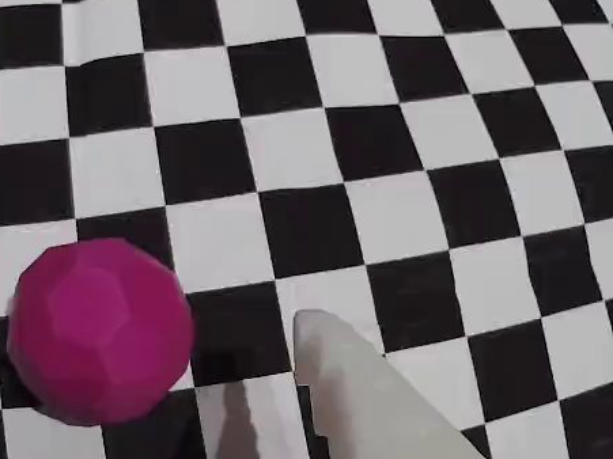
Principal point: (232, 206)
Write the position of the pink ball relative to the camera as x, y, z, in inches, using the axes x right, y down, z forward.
-0.8, 0.8, 4.6
